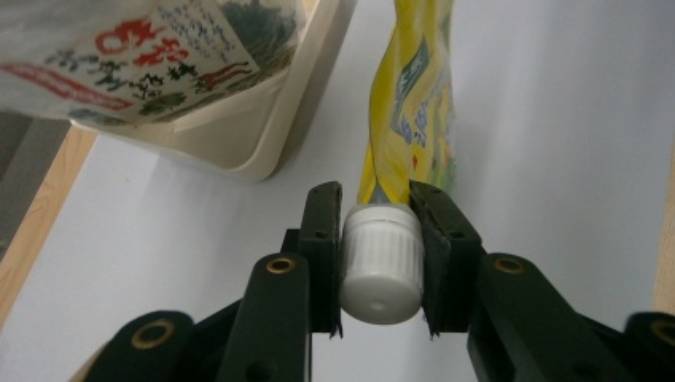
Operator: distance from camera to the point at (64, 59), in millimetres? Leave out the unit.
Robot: 169
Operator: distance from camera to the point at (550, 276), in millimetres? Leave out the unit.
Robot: 236
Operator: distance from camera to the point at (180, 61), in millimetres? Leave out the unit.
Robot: 208
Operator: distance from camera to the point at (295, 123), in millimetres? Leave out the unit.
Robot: 313
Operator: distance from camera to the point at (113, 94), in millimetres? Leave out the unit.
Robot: 209
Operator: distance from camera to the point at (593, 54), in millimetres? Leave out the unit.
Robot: 266
